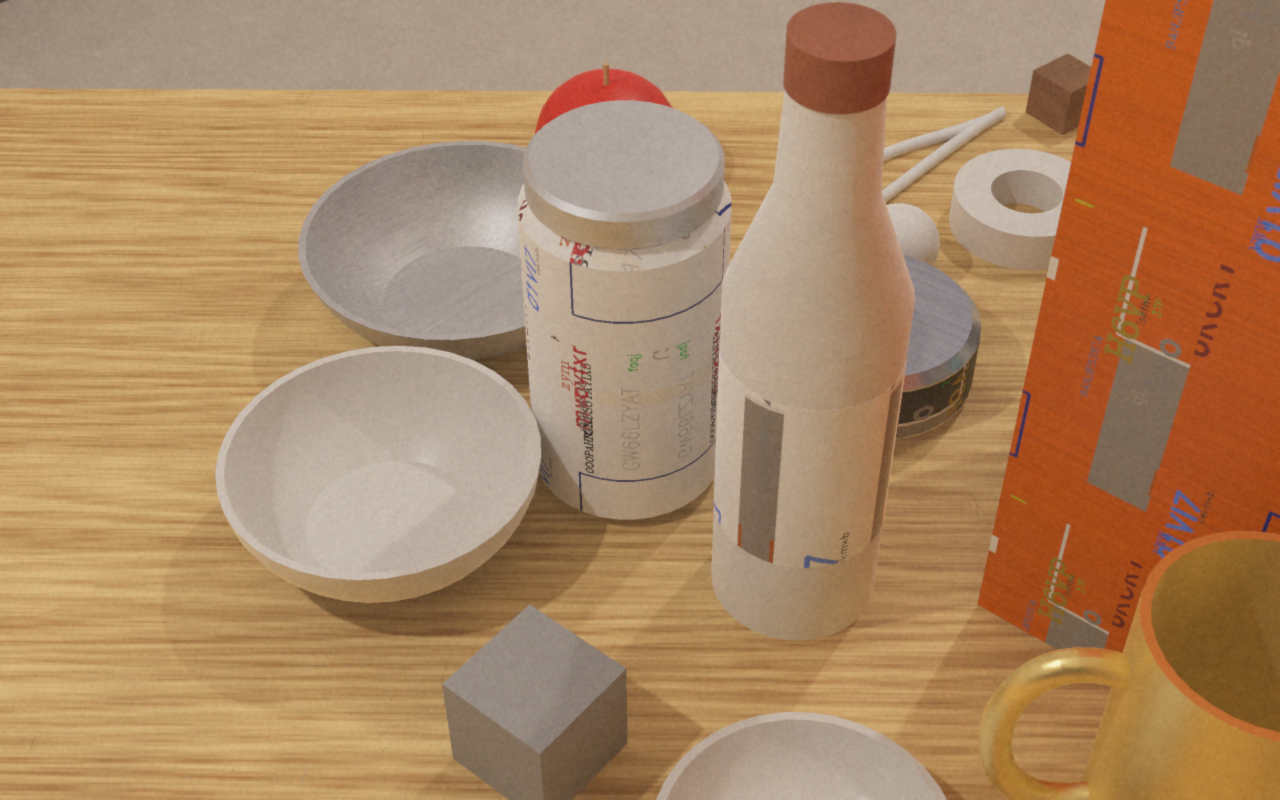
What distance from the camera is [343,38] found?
2.391m

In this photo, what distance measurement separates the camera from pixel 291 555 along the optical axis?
2.025 feet

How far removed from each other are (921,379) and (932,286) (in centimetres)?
5.4

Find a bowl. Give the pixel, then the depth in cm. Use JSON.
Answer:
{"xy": [379, 472], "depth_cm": 65.5}

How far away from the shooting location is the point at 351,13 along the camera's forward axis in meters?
2.438

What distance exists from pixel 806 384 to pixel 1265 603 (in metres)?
0.150

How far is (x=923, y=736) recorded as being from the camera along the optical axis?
571 mm

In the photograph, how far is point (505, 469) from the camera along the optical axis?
639 millimetres

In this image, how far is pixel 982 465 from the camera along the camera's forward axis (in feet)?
2.171

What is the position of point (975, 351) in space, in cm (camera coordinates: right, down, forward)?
(13.2, -1.9, 66.4)

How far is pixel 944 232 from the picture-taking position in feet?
2.514

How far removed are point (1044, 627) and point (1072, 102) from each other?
31.6 centimetres

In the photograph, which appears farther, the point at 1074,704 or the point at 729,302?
the point at 1074,704

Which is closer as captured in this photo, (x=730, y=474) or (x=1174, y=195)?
(x=1174, y=195)

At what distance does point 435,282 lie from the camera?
73.7 cm

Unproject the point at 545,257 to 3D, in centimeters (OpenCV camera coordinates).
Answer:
(-3.1, -4.7, 56.0)

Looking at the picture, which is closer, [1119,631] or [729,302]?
[729,302]

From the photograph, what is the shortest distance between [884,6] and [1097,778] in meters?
2.065
